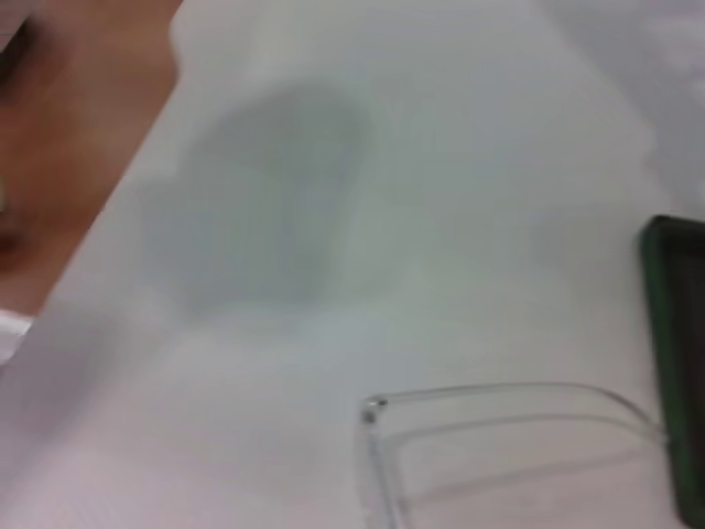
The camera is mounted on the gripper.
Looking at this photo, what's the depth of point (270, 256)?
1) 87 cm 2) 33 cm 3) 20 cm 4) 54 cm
2) 33 cm
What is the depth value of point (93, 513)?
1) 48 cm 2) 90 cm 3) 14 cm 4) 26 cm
4) 26 cm
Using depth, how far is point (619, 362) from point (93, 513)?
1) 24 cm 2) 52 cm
1) 24 cm
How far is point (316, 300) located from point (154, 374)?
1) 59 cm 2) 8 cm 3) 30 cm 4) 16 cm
2) 8 cm
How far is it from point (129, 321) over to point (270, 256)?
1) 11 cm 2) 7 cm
2) 7 cm
